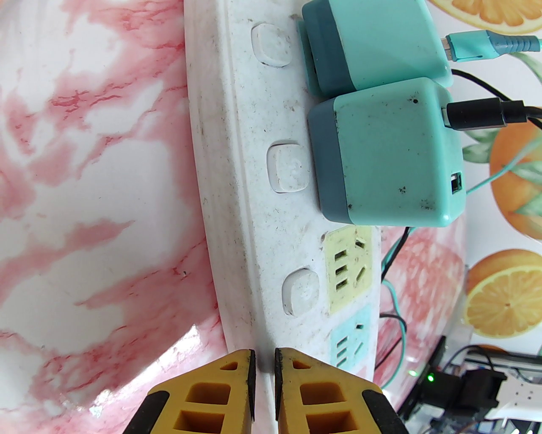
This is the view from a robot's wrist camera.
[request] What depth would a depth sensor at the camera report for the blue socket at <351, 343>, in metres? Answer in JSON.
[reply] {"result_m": 0.119}
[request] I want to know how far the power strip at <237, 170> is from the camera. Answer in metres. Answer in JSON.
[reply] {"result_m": 0.078}
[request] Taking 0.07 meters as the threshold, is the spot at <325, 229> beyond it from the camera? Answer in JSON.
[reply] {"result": true}
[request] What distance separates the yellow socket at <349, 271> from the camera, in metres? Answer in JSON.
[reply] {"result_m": 0.112}
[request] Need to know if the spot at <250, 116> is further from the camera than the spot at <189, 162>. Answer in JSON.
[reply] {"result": false}
